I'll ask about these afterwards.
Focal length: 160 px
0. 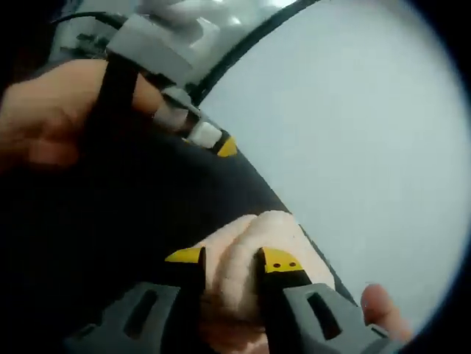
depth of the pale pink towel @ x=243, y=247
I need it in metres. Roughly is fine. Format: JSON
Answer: {"value_m": 0.10}
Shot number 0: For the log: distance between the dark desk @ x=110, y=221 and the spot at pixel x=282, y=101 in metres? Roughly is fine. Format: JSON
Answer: {"value_m": 0.60}
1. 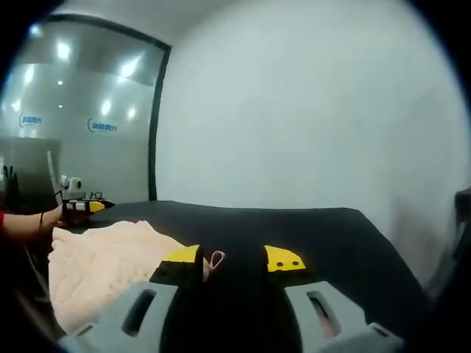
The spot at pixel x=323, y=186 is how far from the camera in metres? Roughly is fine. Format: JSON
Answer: {"value_m": 0.51}
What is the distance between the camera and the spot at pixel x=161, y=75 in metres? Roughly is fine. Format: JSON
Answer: {"value_m": 1.11}
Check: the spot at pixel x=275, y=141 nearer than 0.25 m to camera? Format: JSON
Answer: {"value": false}
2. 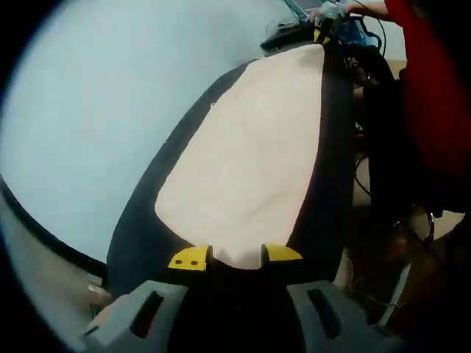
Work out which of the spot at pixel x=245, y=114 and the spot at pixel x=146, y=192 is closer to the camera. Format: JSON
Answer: {"value": "spot at pixel x=245, y=114"}
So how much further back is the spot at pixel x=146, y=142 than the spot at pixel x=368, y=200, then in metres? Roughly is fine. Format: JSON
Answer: {"value_m": 0.30}
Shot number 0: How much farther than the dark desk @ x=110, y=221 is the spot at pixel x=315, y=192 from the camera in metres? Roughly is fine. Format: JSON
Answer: {"value_m": 0.38}
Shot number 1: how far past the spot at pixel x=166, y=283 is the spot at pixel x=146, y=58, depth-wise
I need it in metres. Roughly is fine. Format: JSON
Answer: {"value_m": 0.89}
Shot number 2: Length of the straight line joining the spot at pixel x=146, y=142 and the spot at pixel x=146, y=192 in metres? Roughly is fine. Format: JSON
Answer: {"value_m": 0.27}
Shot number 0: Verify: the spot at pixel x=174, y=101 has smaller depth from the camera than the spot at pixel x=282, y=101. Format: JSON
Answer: {"value": true}
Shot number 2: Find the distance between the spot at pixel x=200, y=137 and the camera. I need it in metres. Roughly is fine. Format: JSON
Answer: {"value_m": 0.38}
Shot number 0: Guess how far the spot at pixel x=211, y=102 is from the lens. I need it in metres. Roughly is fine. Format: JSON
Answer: {"value_m": 0.68}
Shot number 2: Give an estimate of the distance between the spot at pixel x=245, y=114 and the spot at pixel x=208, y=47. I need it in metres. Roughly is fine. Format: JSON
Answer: {"value_m": 0.81}
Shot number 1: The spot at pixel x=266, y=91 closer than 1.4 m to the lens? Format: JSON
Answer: {"value": true}
